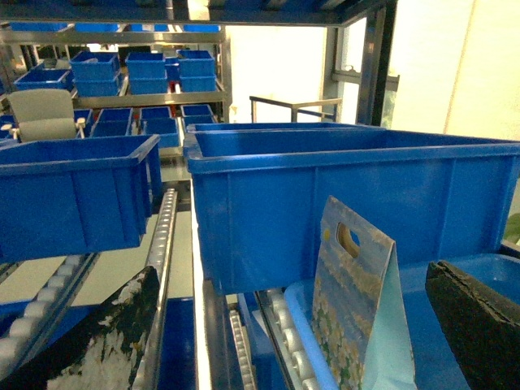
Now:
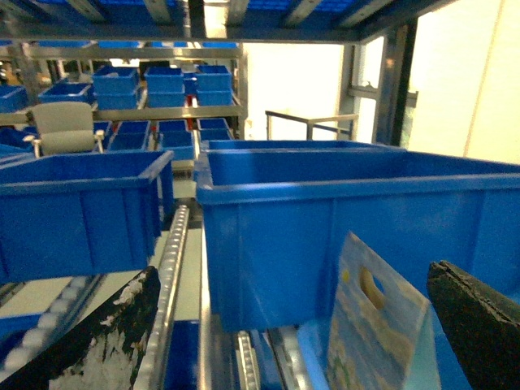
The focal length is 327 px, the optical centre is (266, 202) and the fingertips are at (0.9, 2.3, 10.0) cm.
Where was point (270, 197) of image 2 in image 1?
[257, 166]
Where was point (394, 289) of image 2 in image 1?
[367, 237]
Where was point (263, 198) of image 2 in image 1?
[251, 167]
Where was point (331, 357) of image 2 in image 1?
[315, 311]
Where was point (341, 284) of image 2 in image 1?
[323, 243]
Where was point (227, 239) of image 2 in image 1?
[218, 206]
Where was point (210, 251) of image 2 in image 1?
[201, 220]
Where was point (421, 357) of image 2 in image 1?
[389, 291]
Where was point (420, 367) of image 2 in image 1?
[387, 297]
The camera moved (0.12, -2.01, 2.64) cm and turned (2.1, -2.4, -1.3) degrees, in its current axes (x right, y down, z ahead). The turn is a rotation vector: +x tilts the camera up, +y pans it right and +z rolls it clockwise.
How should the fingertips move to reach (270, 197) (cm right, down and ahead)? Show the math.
Same point in image 1: (257, 166)
Lens distortion: small
With the camera's turn undone = (257, 166) rotated by (-2.1, 2.4, 1.3) degrees = (271, 178)
Shift in y = 178 − 197 = -19 px
Pixels from centre = 178 − 202 = -24 px
Depth = (focal length × move down − pixels from centre × move ahead) / shift = (327 × (-2.01) − (-24) × 2.64) / (-19) = (-657.27 − (-63.36)) / (-19) = -593.91 / (-19) = 31.3 cm
Right of the camera = (x − centre x) × depth / focal length = (270 − 266) × 31.3 / 327 = 0.4 cm
Down from the camera = (y − centre y) × depth / focal length = (197 − 202) × 31.3 / 327 = -0.5 cm
From the fingertips = (right, down, depth) − fingertips = (0.4, -0.5, 31.3) − (0.9, 2.3, 10.0) = (-0.5, -2.8, 21.3) cm
If I closed now, would that point be between the fingertips? no
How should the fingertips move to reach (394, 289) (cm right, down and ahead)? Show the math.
Same point in image 1: (367, 237)
Lens distortion: small
With the camera's turn undone = (367, 237) rotated by (-2.1, 2.4, 1.3) degrees = (382, 252)
Shift in y = 252 − 289 = -37 px
Pixels from centre = 252 − 202 = 50 px
Depth = (focal length × move down − pixels from centre × move ahead) / shift = (327 × (-2.01) − 50 × 2.64) / (-37) = (-657.27 − 132) / (-37) = -789.27 / (-37) = 21.3 cm
Right of the camera ≈ 8.5 cm
Down from the camera ≈ 5.7 cm
From the fingertips = (right, down, depth) − fingertips = (8.5, 5.7, 21.3) − (0.9, 2.3, 10.0) = (7.6, 3.4, 11.3) cm
If I closed now, would that point be between the fingertips? no
